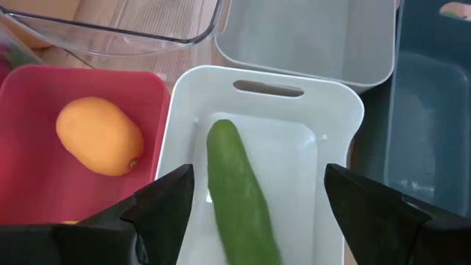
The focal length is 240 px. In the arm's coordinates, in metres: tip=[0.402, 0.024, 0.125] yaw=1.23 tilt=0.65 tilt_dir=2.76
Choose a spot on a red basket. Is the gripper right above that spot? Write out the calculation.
Red basket: at (29, 185)
Spot straight below the gripper: (247, 191)
Error right in the picture ≈ -0.187 m
Error up in the picture ≈ 0.006 m
Picture right, in the arm's axes = (cos(yaw), sin(yaw)) = (cos(1.23), sin(1.23)) = (0.334, 0.942)
Picture up, in the arm's axes = (-sin(yaw), cos(yaw)) = (-0.942, 0.334)
Move = error right · picture right + error up · picture up = -0.187 · (0.334, 0.942) + 0.006 · (-0.942, 0.334) = (-0.068, -0.174) m
Target = tip + move = (0.402, 0.024) + (-0.068, -0.174) = (0.334, -0.150) m
Distance to move = √((-0.068)² + (-0.174)²) = 0.187 m
Lined up (within 0.02 m)? 0.187 ≥ 0.02, so no
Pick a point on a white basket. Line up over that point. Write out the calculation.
White basket: at (335, 110)
Spot straight below the gripper: (247, 191)
Error right in the picture ≈ 0.071 m
Error up in the picture ≈ 0.061 m
Picture right, in the arm's axes = (cos(yaw), sin(yaw)) = (cos(1.23), sin(1.23)) = (0.334, 0.942)
Picture up, in the arm's axes = (-sin(yaw), cos(yaw)) = (-0.942, 0.334)
Move = error right · picture right + error up · picture up = 0.071 · (0.334, 0.942) + 0.061 · (-0.942, 0.334) = (-0.034, 0.087) m
Target = tip + move = (0.402, 0.024) + (-0.034, 0.087) = (0.368, 0.111) m
Distance to move = √((-0.034)² + 0.087²) = 0.093 m
Lined up to begin with (within 0.02 m)? 0.093 ≥ 0.02, so no
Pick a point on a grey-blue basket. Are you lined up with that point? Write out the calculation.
Grey-blue basket: at (309, 37)
Spot straight below the gripper: (247, 191)
Error right in the picture ≈ 0.075 m
Error up in the picture ≈ 0.174 m
Picture right, in the arm's axes = (cos(yaw), sin(yaw)) = (cos(1.23), sin(1.23)) = (0.334, 0.942)
Picture up, in the arm's axes = (-sin(yaw), cos(yaw)) = (-0.942, 0.334)
Move = error right · picture right + error up · picture up = 0.075 · (0.334, 0.942) + 0.174 · (-0.942, 0.334) = (-0.139, 0.129) m
Target = tip + move = (0.402, 0.024) + (-0.139, 0.129) = (0.263, 0.153) m
Distance to move = √((-0.139)² + 0.129²) = 0.190 m
Lined up (within 0.02 m)? 0.190 ≥ 0.02, so no
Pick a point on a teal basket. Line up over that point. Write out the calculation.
Teal basket: at (430, 110)
Spot straight below the gripper: (247, 191)
Error right in the picture ≈ 0.199 m
Error up in the picture ≈ 0.084 m
Picture right, in the arm's axes = (cos(yaw), sin(yaw)) = (cos(1.23), sin(1.23)) = (0.334, 0.942)
Picture up, in the arm's axes = (-sin(yaw), cos(yaw)) = (-0.942, 0.334)
Move = error right · picture right + error up · picture up = 0.199 · (0.334, 0.942) + 0.084 · (-0.942, 0.334) = (-0.013, 0.216) m
Target = tip + move = (0.402, 0.024) + (-0.013, 0.216) = (0.389, 0.240) m
Distance to move = √((-0.013)² + 0.216²) = 0.216 m
Lined up to begin with (within 0.02 m)? 0.216 ≥ 0.02, so no
